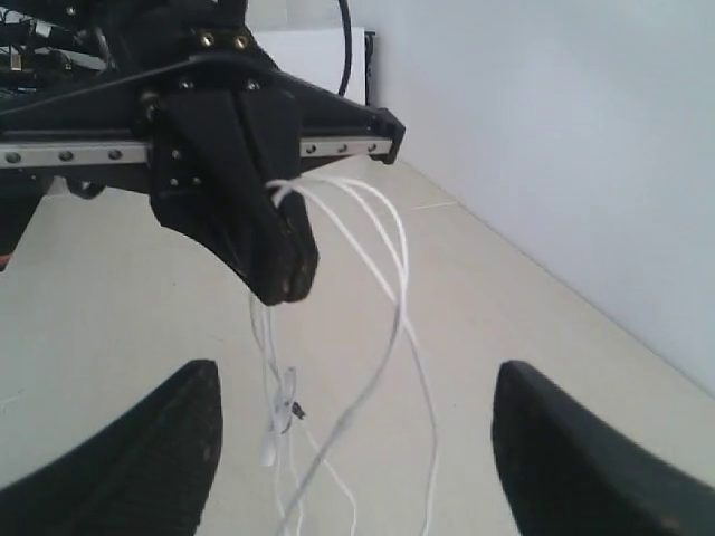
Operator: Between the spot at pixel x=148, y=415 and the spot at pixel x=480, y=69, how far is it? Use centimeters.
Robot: around 79.4 cm
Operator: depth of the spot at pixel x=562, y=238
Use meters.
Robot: around 0.688 m
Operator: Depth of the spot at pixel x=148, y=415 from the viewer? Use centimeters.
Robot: around 9.0 cm
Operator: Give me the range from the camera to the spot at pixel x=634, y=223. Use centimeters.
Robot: around 56.7 cm
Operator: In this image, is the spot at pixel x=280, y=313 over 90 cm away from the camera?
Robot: no
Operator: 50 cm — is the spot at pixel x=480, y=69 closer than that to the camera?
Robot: no
